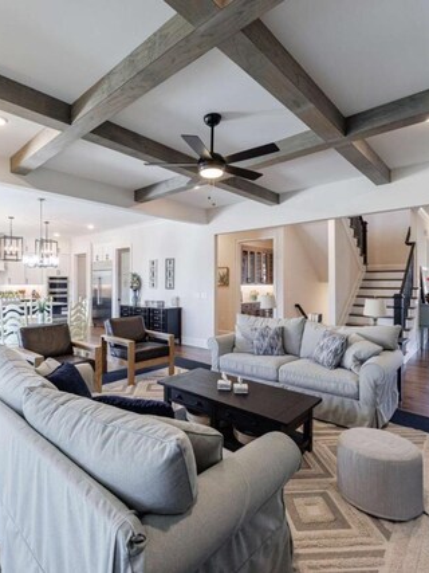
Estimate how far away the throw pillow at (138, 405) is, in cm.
167.2
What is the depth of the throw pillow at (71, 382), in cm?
202.7
